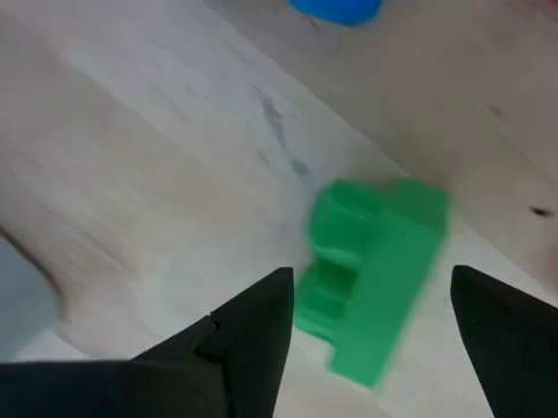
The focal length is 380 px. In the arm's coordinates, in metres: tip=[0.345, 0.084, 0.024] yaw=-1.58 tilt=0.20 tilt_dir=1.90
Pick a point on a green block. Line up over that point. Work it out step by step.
Green block: pixel (380, 279)
Where the gripper would land: (372, 268)
Error right in the image ≈ 0.003 m
Error up in the image ≈ -0.004 m
Image right, in the arm's axes = (cos(yaw), sin(yaw)) = (cos(-1.58), sin(-1.58)) = (-0.009, -1.000)
Image up, in the arm's axes = (-sin(yaw), cos(yaw)) = (1.000, -0.009)
Move = error right * image right + error up * image up = 0.003 * (-0.009, -1.000) + (-0.004) * (1.000, -0.009) = (-0.004, -0.003) m
New position = tip + move = (0.345, 0.084) + (-0.004, -0.003) = (0.341, 0.081) m
Distance to move = sqrt((-0.004)^2 + (-0.003)^2) = 0.005 m
Lined up already (within 0.02 m)? 0.005 < 0.02, so yes
